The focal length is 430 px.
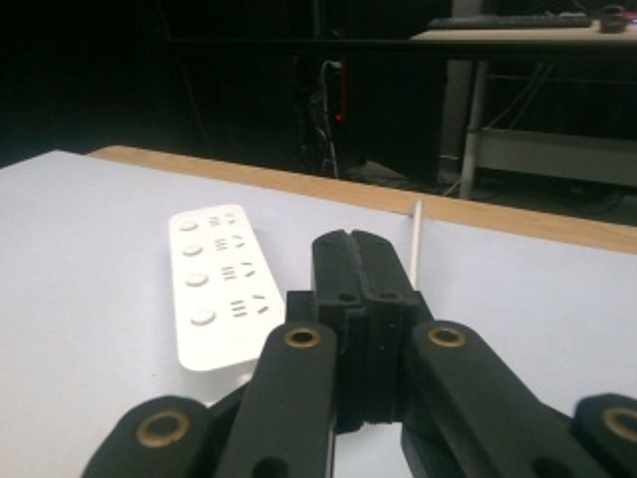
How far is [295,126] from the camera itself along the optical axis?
1.744m

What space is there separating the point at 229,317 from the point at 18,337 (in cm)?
15.7

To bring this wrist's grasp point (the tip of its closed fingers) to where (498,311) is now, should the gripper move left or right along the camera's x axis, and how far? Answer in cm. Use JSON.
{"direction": "right", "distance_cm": 12.2}

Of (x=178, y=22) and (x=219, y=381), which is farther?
(x=178, y=22)

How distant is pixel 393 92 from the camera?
202.5cm

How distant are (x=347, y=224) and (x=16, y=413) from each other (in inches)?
11.88

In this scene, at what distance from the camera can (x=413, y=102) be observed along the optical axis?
6.387ft

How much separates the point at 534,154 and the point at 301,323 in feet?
6.037

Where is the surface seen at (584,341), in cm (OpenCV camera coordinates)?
(17.0, 6.6, 28.3)

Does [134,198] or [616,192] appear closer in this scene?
[134,198]

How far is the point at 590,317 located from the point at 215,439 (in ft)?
1.041

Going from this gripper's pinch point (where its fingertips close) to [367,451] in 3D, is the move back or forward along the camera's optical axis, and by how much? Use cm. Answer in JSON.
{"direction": "forward", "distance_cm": 10.4}

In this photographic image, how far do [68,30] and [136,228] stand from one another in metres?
0.863

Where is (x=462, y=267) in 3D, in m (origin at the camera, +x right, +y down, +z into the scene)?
(0.118, 0.024, 0.359)

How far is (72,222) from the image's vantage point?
44.6 cm

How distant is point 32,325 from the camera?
0.303 metres

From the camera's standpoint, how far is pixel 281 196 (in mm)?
493

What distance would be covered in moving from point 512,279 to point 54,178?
56.5 centimetres

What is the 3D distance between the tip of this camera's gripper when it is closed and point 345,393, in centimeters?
4.0

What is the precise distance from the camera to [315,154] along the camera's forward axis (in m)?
2.130

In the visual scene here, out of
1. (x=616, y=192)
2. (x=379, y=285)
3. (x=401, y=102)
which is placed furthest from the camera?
(x=401, y=102)

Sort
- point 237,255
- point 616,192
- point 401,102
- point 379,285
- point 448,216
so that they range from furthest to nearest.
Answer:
point 401,102 > point 616,192 > point 448,216 > point 237,255 > point 379,285

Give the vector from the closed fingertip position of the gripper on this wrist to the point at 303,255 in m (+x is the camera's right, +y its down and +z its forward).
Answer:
(-0.018, 0.008, 0.268)

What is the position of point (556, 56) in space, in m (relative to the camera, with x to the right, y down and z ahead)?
(0.516, -0.396, 0.954)

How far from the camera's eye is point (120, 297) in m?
0.329

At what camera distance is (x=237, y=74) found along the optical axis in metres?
1.607
